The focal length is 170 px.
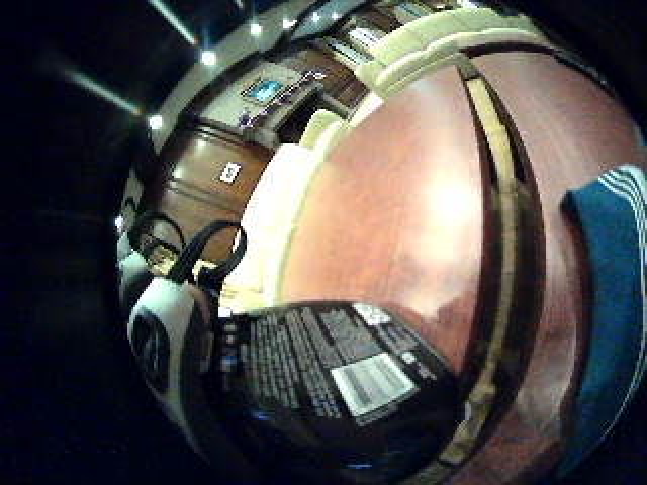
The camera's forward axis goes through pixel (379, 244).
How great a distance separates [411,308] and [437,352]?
0.036 m

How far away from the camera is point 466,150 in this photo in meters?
0.115

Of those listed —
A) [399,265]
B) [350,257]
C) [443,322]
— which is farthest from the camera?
[350,257]

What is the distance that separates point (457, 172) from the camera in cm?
11.6

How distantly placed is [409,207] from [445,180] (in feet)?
0.127

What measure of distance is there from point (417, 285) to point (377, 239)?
63mm

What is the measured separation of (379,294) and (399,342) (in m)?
0.052

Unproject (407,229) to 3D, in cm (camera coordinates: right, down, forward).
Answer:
(2.3, -1.2, 13.4)

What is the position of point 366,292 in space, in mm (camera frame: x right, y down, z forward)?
(-11, 42, 143)

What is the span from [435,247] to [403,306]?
4.7 centimetres

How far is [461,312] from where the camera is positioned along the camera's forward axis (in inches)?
3.28

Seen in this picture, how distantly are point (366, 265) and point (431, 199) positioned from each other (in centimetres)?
8.2

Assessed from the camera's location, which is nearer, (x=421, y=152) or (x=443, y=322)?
(x=443, y=322)

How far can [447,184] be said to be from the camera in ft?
0.391

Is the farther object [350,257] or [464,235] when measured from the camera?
[350,257]

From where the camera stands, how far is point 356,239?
7.10 inches

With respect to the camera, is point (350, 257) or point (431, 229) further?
point (350, 257)

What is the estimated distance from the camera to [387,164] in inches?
7.54

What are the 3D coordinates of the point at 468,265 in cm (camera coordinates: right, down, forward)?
(5.4, 1.3, 9.1)

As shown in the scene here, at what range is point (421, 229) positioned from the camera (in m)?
0.124

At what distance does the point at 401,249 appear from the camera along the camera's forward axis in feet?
0.431

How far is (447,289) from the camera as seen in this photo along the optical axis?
9.5 cm

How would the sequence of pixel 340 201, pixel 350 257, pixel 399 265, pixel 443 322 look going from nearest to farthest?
1. pixel 443 322
2. pixel 399 265
3. pixel 350 257
4. pixel 340 201
